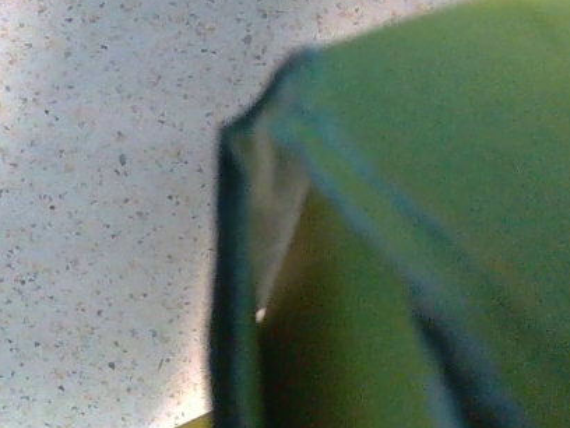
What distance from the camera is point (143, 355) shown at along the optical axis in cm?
27.6

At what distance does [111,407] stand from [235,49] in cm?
19.3

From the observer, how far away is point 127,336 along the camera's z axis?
27.3 centimetres

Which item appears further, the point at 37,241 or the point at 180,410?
the point at 180,410

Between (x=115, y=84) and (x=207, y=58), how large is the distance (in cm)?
4.7

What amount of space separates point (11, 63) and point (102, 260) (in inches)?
4.02

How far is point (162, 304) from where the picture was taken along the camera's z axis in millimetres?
275

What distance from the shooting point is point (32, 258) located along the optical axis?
25.9 centimetres

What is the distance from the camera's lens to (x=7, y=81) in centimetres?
25.0

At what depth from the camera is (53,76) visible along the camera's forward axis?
0.254 meters

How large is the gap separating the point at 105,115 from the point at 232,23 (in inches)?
3.02

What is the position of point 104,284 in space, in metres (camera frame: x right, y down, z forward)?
(-0.091, 0.035, 0.268)

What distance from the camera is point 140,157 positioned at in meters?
0.266

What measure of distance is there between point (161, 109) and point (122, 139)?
0.024 metres

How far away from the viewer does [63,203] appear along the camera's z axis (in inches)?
10.24

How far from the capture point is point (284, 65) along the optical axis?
27.3cm

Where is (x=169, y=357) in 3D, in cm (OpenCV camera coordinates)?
(-6.0, 7.5, 27.9)

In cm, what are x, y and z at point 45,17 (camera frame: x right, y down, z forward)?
(-11.2, -9.2, 25.1)

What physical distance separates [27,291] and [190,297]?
0.265 feet
